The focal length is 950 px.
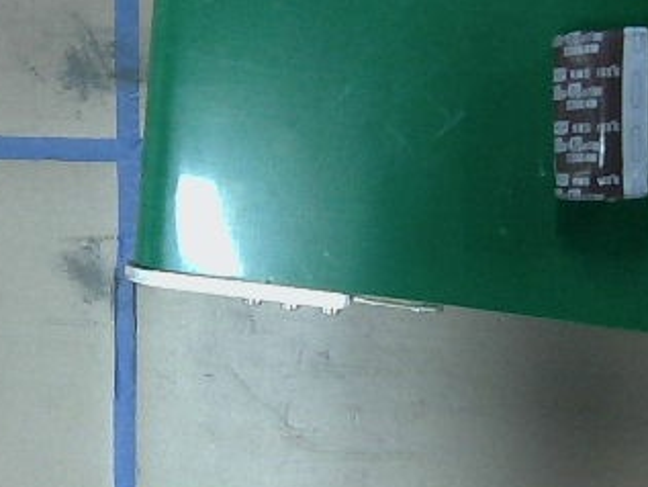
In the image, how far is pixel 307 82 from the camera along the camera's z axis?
327mm

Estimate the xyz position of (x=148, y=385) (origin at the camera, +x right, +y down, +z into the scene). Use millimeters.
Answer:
(-79, 64, 419)

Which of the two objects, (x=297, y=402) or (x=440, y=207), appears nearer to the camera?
(x=440, y=207)

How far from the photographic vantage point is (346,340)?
40.8cm

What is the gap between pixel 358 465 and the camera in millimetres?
416

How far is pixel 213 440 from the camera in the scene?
420mm

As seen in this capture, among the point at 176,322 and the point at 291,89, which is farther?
the point at 176,322

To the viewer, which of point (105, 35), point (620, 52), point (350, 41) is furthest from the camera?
point (105, 35)

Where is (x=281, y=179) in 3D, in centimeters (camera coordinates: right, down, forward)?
(-1.5, -2.2, 33.1)

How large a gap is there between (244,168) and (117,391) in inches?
5.67

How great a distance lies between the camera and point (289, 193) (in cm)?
33.1

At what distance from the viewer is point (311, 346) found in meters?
0.41

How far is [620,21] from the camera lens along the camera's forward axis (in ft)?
1.04

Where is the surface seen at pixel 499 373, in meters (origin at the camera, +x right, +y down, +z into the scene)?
(0.075, 0.056, 0.405)

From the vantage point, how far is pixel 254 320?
411 mm

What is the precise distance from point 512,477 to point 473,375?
1.94 inches

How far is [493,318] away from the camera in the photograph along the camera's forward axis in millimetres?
402

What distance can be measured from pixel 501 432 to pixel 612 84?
0.17 metres

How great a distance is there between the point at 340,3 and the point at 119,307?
17.2cm

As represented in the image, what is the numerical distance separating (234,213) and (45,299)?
0.13 meters

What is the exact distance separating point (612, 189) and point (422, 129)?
0.215 ft

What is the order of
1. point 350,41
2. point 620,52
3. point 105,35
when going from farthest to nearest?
point 105,35 → point 350,41 → point 620,52

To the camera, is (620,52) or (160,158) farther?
(160,158)
